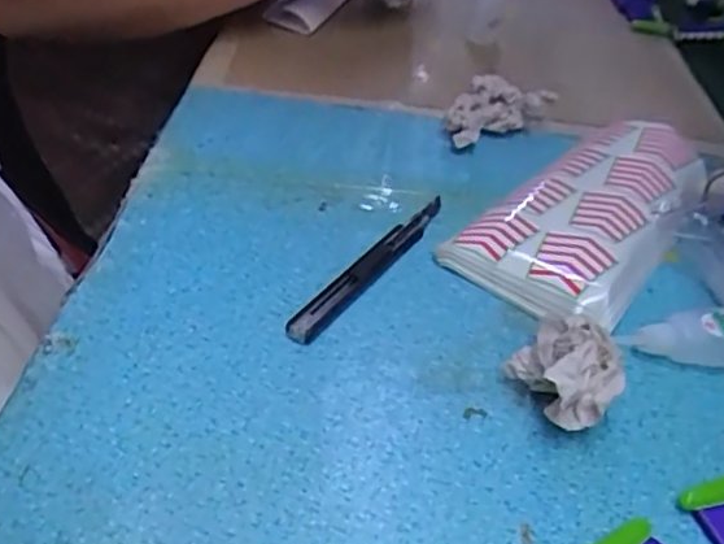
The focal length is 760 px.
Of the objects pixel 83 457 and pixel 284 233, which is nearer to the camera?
pixel 83 457

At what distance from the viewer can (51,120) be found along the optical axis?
664mm

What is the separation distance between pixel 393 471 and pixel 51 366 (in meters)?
0.164

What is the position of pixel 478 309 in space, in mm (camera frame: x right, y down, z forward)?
(64, 21, 418)

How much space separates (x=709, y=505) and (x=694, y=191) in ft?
0.794

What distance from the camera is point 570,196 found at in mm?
469

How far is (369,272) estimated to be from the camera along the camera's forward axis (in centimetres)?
42.6

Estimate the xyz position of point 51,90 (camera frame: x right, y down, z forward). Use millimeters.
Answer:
(-268, -157, 657)

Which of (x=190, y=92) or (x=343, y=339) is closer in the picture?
(x=343, y=339)

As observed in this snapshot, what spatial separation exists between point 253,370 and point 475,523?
0.125m

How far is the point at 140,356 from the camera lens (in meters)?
0.362

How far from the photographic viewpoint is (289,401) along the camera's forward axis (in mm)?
352

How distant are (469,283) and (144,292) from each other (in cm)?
17.8

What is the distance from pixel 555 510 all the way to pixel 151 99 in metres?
0.496

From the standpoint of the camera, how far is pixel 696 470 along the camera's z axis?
0.349 metres

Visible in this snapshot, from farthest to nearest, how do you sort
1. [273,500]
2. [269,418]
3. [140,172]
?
[140,172] > [269,418] > [273,500]

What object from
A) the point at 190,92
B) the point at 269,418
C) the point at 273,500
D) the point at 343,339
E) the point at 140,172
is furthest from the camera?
the point at 190,92

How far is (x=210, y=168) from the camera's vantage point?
49.0cm

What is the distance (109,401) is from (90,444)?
2.4cm

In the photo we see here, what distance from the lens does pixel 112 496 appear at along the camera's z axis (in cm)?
29.9

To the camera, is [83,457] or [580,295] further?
[580,295]

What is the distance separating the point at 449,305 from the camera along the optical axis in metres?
0.419

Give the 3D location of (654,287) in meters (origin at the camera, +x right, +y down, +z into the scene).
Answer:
(0.173, 0.009, 0.449)
